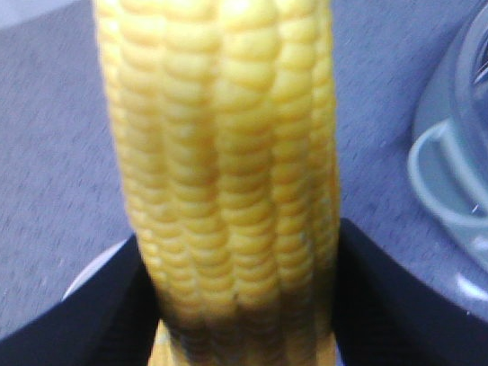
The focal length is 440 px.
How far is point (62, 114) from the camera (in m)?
0.47
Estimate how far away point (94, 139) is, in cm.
45.4
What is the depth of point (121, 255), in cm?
9.5
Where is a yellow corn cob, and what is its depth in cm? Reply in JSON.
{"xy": [214, 30], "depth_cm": 6.8}
